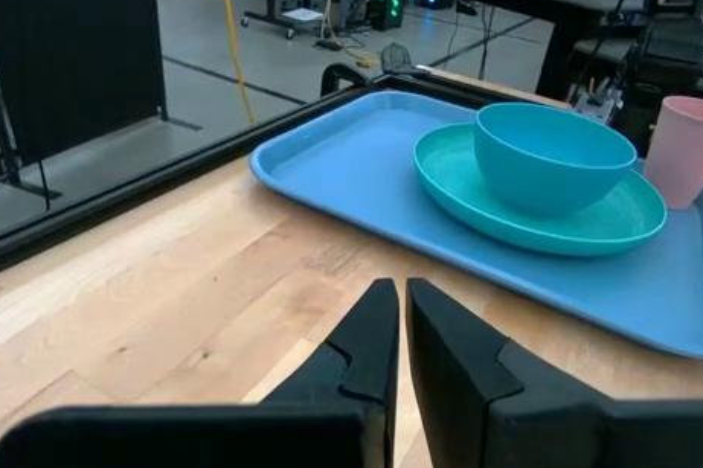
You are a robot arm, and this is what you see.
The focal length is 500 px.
Tell me how wide the teal bowl at (551, 165) is. Give it in centimetres. Answer in a sentence.
Answer:
My estimate is 12.7 cm.
how far is the turquoise plate at (622, 220) from the pink cup at (700, 128) in real life
Give it in centimetres. Tell me briefly.
Answer:
12.2 cm or so.
Estimate the camera's range to the tray. Give it in centimetres. Tell me briefly.
Answer:
40.4 cm from the camera.
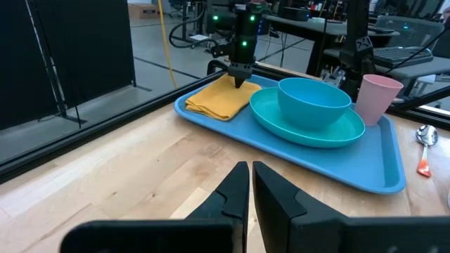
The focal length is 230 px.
Tell me how wide the bowl is. Give it in centimetres. Answer in a sentence.
Answer:
My estimate is 12.3 cm.
how far is the tray at (363, 164) from the bowl at (302, 104) in real life
Give it in centimetres. Tell me briefly.
Answer:
15.3 cm or so.
Estimate the camera's range to the bowl. Give it in centimetres. Tell me briefly.
Answer:
42.0 cm from the camera.
